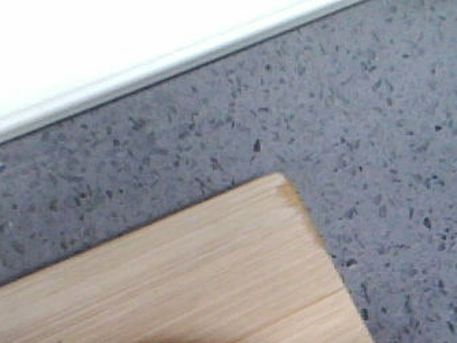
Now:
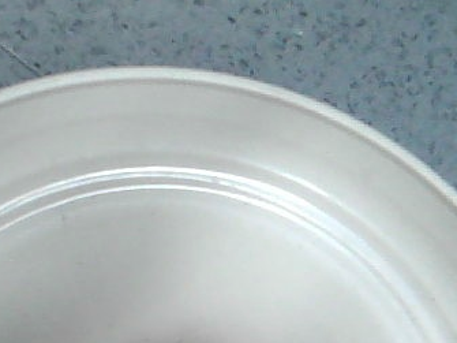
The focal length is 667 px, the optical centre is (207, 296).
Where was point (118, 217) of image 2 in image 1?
out of view
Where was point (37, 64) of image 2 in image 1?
out of view
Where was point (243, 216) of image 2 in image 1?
out of view
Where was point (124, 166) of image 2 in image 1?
out of view
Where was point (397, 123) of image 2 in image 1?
out of view
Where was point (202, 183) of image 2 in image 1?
out of view
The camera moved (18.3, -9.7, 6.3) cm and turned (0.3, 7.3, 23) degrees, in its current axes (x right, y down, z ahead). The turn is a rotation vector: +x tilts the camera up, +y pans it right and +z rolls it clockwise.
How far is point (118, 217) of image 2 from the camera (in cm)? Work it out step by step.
In image 1: out of view, so can't triangulate
Depth by eye ≈ 18.4 cm
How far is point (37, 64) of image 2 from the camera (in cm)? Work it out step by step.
In image 1: out of view, so can't triangulate
Depth by eye ≈ 19.4 cm
